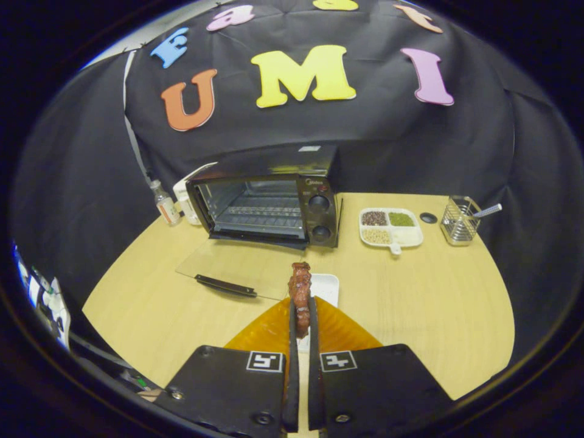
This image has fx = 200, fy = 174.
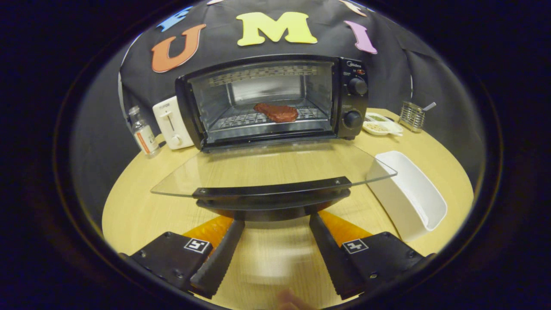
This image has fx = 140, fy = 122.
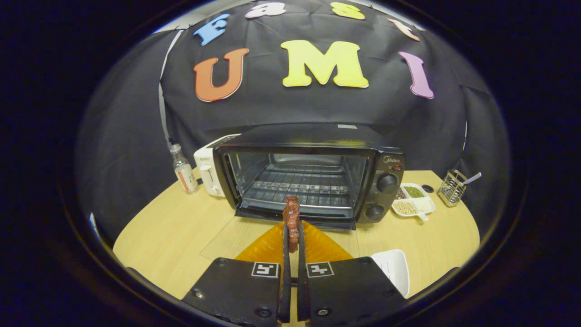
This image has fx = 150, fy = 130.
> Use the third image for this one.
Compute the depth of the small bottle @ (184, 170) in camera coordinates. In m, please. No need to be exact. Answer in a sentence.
The range from the camera to the small bottle @ (184, 170) is 0.39 m.
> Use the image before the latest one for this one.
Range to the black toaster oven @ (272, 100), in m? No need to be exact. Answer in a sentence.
The range from the camera to the black toaster oven @ (272, 100) is 0.42 m.
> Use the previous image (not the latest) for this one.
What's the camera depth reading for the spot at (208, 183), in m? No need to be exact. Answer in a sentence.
The spot at (208, 183) sits 0.21 m from the camera.
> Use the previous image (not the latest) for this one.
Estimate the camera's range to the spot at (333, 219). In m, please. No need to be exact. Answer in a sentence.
Along the camera's viewing axis, the spot at (333, 219) is 0.11 m out.
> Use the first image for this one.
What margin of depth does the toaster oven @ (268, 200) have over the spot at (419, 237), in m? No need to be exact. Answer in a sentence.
The difference in camera distance, the toaster oven @ (268, 200) minus the spot at (419, 237), is 0.20 m.
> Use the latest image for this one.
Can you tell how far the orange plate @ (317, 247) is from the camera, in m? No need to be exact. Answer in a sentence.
The range from the camera to the orange plate @ (317, 247) is 0.09 m.
